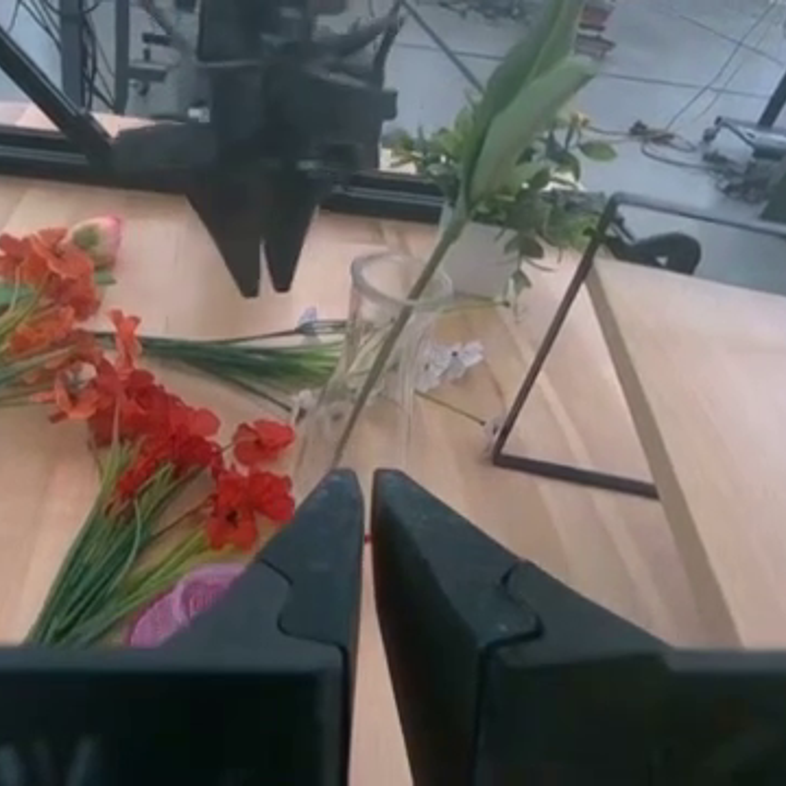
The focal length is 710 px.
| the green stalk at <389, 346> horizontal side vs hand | Right |
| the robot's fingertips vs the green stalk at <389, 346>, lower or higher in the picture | Lower |
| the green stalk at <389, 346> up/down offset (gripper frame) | Down by 0.039 m |
